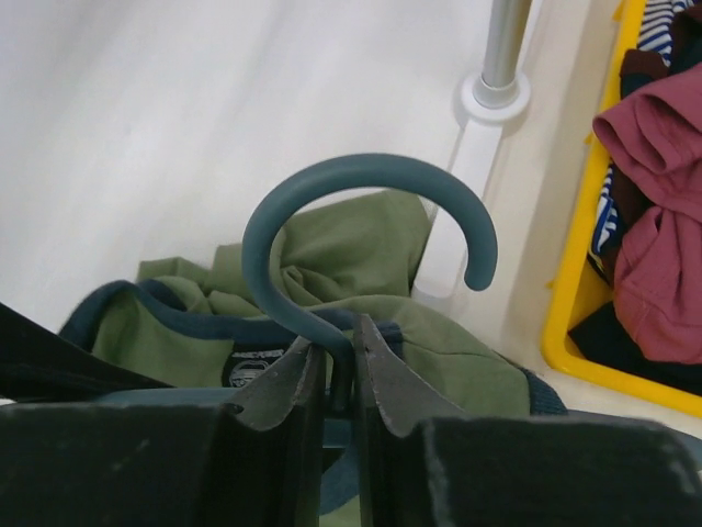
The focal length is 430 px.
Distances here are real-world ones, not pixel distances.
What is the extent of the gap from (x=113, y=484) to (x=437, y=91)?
0.401m

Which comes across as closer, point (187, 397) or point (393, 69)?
point (187, 397)

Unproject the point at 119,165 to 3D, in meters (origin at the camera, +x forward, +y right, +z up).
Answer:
(0.404, -0.220, 0.097)

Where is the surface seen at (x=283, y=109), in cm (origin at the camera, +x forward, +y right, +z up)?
(39.6, -6.2, 14.6)

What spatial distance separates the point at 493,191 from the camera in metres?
0.349

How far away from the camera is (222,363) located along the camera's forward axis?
0.803ft

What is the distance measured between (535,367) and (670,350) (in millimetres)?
86

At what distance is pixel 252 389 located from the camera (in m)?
0.085

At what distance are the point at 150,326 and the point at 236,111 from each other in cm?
22.8

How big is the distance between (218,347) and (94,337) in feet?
0.297

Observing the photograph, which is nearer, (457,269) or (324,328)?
(324,328)

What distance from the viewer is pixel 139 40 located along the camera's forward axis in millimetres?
443

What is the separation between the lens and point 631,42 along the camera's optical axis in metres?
0.303

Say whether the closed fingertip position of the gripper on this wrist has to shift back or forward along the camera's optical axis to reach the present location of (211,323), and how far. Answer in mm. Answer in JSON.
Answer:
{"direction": "forward", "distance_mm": 100}

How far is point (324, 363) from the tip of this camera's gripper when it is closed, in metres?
0.038

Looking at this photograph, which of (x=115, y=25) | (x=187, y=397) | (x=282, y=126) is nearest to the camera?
(x=187, y=397)

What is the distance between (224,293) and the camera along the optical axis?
0.300 meters

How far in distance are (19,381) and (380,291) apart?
0.703ft

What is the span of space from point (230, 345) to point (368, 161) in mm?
185

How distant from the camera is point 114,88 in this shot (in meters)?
0.430

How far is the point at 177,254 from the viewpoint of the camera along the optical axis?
37.1 centimetres

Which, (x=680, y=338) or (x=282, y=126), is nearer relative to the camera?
(x=680, y=338)

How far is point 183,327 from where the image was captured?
0.845ft

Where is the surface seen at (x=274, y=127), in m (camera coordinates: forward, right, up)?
(0.392, -0.070, 0.127)

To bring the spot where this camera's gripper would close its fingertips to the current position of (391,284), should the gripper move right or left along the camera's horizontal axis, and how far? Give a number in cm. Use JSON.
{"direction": "right", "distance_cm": 3.2}

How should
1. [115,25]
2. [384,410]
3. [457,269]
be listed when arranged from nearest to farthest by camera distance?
[384,410] < [457,269] < [115,25]

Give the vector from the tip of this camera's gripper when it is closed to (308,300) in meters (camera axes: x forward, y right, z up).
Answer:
(0.141, -0.025, -0.002)
